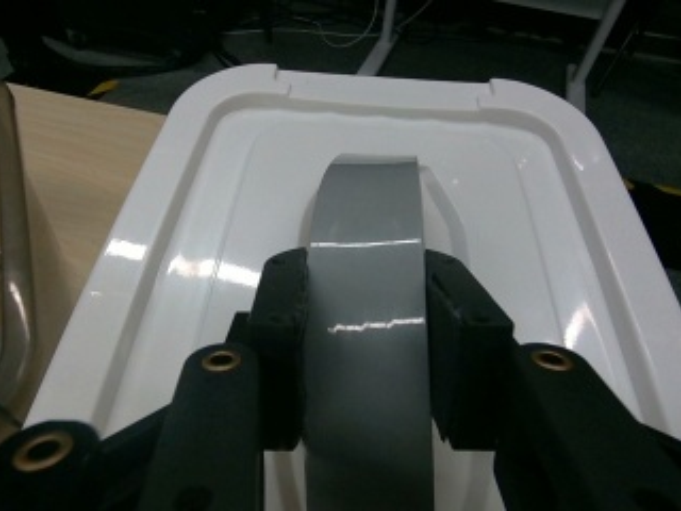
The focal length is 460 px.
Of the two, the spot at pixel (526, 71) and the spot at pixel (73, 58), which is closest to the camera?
The spot at pixel (73, 58)

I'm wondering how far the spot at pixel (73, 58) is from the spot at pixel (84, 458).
Approximately 1.95 m

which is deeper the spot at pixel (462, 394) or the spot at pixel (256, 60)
The spot at pixel (256, 60)

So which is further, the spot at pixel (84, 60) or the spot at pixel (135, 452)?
The spot at pixel (84, 60)

